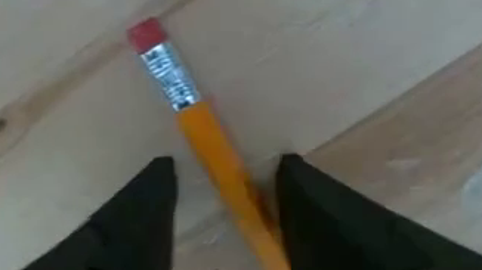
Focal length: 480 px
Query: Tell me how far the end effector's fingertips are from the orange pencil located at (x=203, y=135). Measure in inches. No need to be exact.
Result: 1
